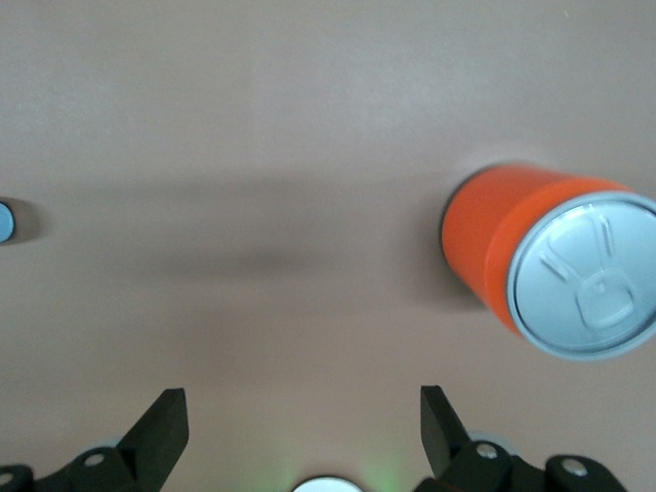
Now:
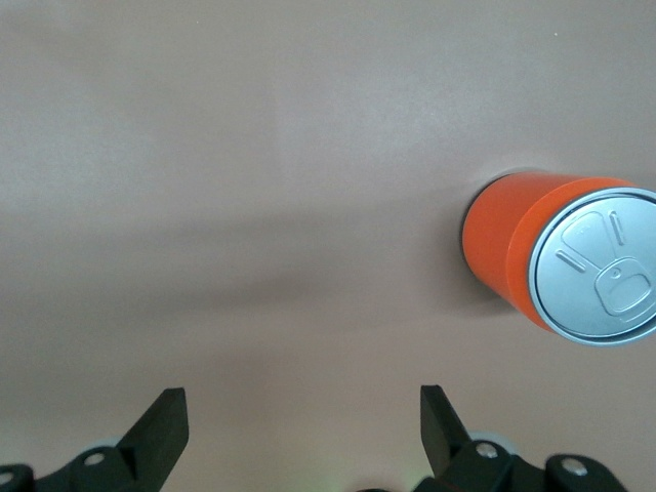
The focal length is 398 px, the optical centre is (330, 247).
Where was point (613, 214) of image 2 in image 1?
[605, 221]
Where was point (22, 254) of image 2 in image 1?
out of view
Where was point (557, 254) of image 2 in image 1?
[540, 260]
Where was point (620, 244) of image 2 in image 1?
[608, 254]
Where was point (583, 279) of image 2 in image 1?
[565, 288]
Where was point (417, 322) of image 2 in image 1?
[387, 312]
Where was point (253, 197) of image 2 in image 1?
[221, 165]
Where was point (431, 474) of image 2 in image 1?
on the gripper
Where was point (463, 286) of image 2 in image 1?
[439, 279]
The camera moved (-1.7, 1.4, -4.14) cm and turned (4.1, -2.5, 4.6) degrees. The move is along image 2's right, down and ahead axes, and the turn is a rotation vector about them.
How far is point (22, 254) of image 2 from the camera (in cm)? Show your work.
Match in image 1: out of view, so can't triangulate
Estimated depth ~ 62.6 cm
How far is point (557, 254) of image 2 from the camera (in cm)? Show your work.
Match in image 1: (540, 260)
Lens distortion: small
Without the rotation = (540, 260) rotated by (-4.1, 2.5, -4.6) degrees = (565, 271)
Shift in y = 271 - 254 = 17 px
Pixels from centre = 271 - 247 = 24 px
Depth = (focal length * move down - pixels from centre * move ahead) / shift = (398 * 1.4 - 24 * (-4.14)) / 17 = (557.2 - (-99.36)) / 17 = 656.56 / 17 = 38.6 cm
